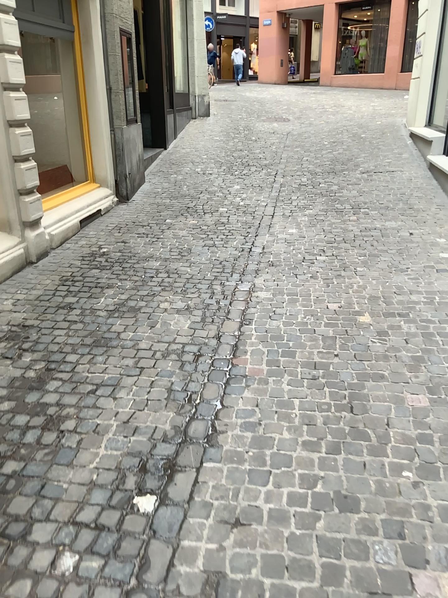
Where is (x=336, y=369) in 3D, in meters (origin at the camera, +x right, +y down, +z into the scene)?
(0.65, 0.44, 2.87)

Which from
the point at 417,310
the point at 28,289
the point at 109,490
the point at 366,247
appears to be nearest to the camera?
the point at 109,490

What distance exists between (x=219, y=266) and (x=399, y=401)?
228cm

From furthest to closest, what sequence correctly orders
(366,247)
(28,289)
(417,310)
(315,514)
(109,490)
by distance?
(366,247), (28,289), (417,310), (109,490), (315,514)

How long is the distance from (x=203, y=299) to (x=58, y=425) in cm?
166

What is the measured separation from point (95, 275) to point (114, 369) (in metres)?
1.52

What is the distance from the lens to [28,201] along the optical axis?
444 centimetres

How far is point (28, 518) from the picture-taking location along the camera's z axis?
6.22 ft

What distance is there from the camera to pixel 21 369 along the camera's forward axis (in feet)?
9.53

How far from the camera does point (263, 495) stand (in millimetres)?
1996

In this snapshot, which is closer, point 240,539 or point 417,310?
point 240,539

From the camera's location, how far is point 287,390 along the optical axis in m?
2.69

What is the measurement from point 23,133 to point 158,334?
2313 mm

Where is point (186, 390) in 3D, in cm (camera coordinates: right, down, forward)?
(-20, 53, 271)

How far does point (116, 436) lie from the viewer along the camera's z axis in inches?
92.6

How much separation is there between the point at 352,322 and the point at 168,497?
6.25 ft

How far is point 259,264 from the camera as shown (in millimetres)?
4504

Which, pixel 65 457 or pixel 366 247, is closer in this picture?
pixel 65 457

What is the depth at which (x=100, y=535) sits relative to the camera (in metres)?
1.83

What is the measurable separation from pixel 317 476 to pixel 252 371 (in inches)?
35.0

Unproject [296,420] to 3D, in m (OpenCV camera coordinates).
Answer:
(0.36, 0.63, 2.44)

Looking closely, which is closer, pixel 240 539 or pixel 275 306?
pixel 240 539

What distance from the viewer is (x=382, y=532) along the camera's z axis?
1814mm
